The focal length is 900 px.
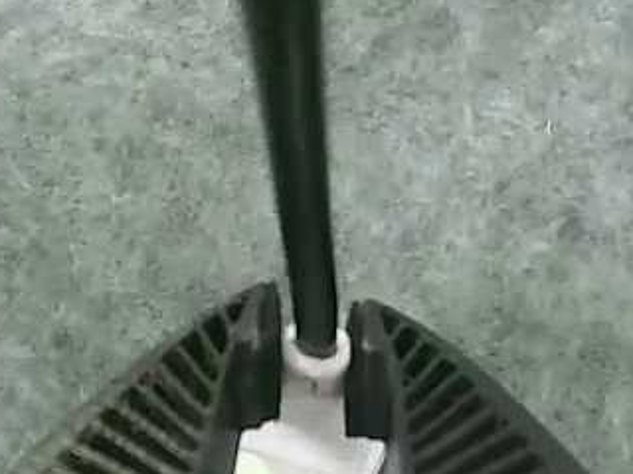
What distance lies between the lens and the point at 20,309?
195mm

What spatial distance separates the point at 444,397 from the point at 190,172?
10.2cm

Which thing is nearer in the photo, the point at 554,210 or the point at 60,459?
the point at 60,459

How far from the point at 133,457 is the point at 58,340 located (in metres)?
0.101

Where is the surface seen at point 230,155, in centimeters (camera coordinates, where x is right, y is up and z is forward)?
(-1.9, 1.8, 19.3)

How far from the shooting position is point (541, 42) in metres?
0.188

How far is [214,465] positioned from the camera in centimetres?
10.4

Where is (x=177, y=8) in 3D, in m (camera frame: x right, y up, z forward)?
(-0.032, 0.052, 0.204)

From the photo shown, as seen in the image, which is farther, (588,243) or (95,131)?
(95,131)

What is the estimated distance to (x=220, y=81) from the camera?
0.198 m

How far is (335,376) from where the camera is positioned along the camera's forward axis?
4.87 inches

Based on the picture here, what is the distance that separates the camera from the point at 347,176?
188mm

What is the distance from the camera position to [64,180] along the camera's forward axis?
199 millimetres

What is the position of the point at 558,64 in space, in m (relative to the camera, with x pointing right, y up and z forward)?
(0.051, 0.036, 0.186)

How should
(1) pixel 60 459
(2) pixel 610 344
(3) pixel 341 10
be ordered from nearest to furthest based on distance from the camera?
(1) pixel 60 459
(2) pixel 610 344
(3) pixel 341 10

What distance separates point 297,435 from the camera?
5.25 inches

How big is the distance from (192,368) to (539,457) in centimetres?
4.2

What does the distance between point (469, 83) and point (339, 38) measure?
0.100 feet

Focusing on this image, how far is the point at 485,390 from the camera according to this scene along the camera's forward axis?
107 mm

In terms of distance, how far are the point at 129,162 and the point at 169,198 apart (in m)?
0.013

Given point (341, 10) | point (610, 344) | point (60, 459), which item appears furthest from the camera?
point (341, 10)
